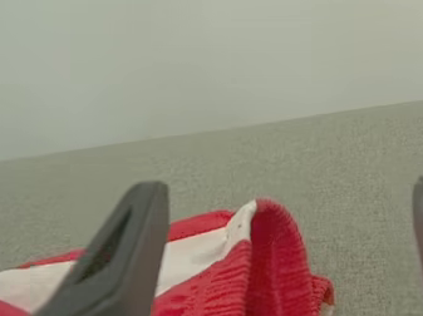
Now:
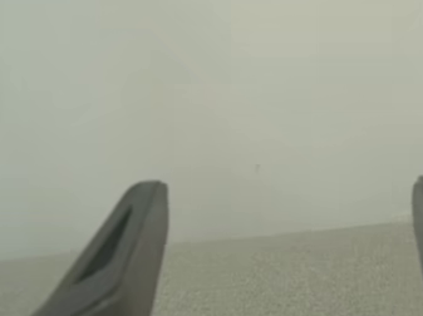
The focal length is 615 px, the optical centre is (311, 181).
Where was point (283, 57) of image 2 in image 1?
out of view
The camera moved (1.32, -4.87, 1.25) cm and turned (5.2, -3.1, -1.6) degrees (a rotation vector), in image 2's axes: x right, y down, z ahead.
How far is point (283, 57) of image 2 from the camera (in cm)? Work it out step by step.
In image 1: out of view, so can't triangulate
Depth by eye ≈ 62.1 cm
